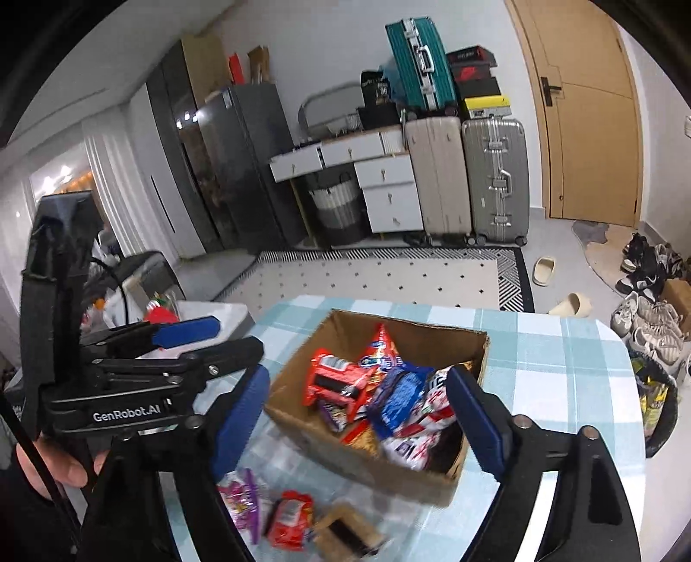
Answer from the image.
Of point <454, 377> and point <505, 381>, nearest the camera position is point <454, 377>.
Point <505, 381> and point <214, 229> are 10.0 feet apart.
distance from point <172, 207> to point <524, 158> is roughly 11.7 feet
In this image, the depth of point <524, 158> is roughly 3.7 feet.
Given point <283, 238> and point <172, 207>, the farther one from the lens is point <172, 207>.
Between point <433, 292> and point <214, 229>, the one that comes first in depth is point <433, 292>.
The direct distance between point <454, 377> and point <283, 238> works out to 7.4 feet.
